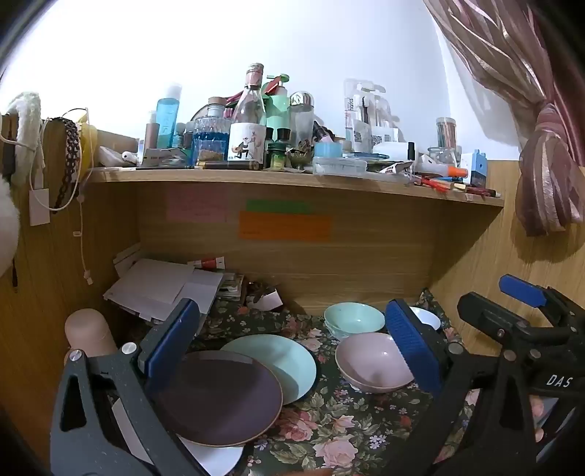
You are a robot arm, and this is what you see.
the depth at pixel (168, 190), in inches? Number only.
17.7
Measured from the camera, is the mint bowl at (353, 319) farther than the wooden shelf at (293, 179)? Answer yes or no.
Yes
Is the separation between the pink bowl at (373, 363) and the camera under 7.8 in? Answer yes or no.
No
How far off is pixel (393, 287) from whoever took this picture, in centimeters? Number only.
56.0
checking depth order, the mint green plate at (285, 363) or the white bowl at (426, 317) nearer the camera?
mint green plate
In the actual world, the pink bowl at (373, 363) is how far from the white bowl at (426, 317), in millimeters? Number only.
214
